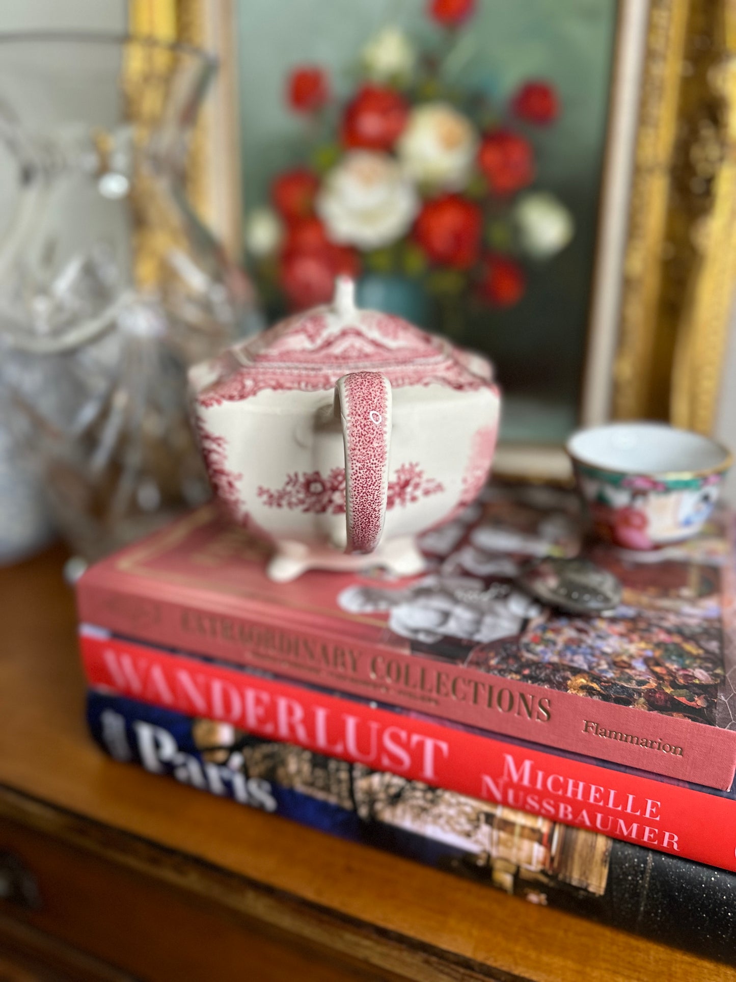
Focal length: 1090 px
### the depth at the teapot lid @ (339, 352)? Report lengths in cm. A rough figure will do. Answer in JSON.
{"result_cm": 48}

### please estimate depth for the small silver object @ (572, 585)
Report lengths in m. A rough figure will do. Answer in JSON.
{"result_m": 0.49}

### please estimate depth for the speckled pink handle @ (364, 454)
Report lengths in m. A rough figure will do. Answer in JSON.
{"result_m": 0.42}

